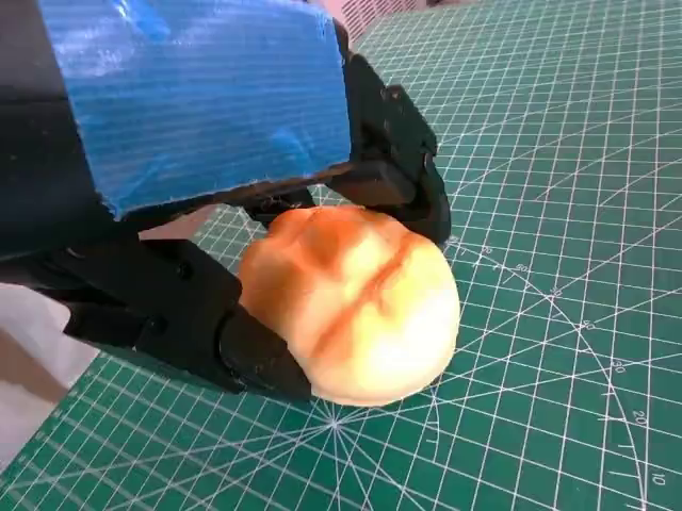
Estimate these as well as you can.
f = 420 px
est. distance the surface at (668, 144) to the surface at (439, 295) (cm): 13.6
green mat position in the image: (533, 320)
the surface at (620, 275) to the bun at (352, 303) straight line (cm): 9.7
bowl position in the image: No bowl in this image.
